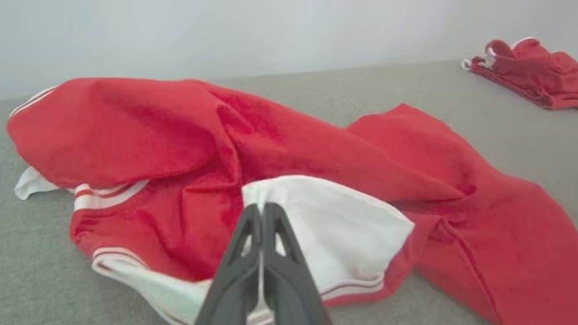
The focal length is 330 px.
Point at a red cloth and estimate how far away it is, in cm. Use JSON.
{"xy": [542, 73], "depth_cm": 44.7}
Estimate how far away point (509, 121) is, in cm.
40.0
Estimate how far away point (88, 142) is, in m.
0.22
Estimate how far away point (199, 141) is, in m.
0.22
